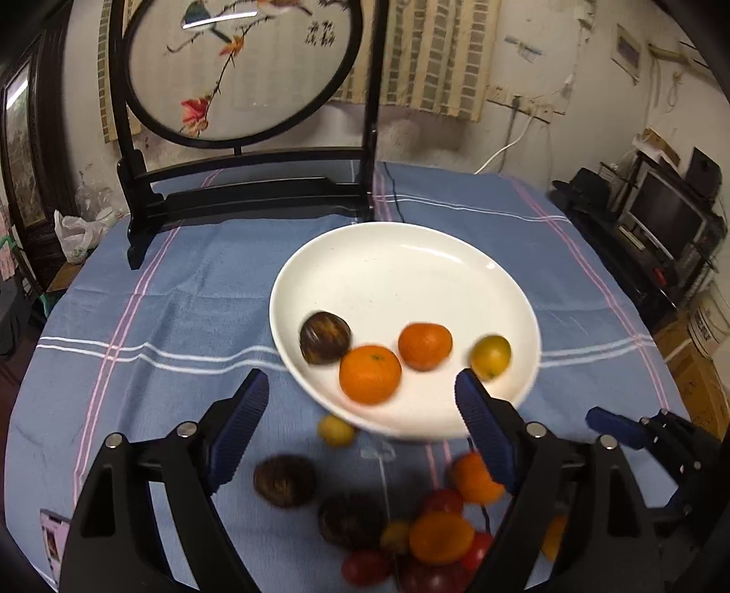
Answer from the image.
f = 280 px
Operator: Where along the depth axis is the white plate at column 411, row 256, counting from the camera? Answer in a sentence.
Robot: Seen from the camera, the white plate at column 411, row 256 lies at a depth of 326 mm.
Operator: Compute the depth of the dark brown fruit at column 325, row 343 in camera coordinates. Answer in a sentence.
Robot: In camera coordinates, the dark brown fruit at column 325, row 343 has a depth of 213 mm.
Operator: What is the true 3D distance from the white plate at column 411, row 256 to the black stand at column 237, row 183? Answer in a sentence.
Robot: The segment joining the white plate at column 411, row 256 and the black stand at column 237, row 183 has a length of 252 mm.
Operator: What's the camera depth reading for the yellow-green citrus at column 491, row 357? Answer in a sentence.
Robot: From the lens, the yellow-green citrus at column 491, row 357 is about 206 mm away.
Operator: Estimate how far from the lens point column 300, row 520 is. Answer in a sentence.
Robot: From the lens, point column 300, row 520 is about 144 mm away.
Operator: What distance is the black stand at column 237, row 183 from the camera at? Answer in a sentence.
Robot: The camera is separated from the black stand at column 237, row 183 by 333 mm.
Operator: What's the depth to point column 424, row 193? Tell me briefly.
Robot: The depth of point column 424, row 193 is 475 mm.
Operator: What depth does the camera see point column 358, row 359 at? Answer in a sentence.
Robot: The z-distance from the camera to point column 358, row 359 is 190 mm.
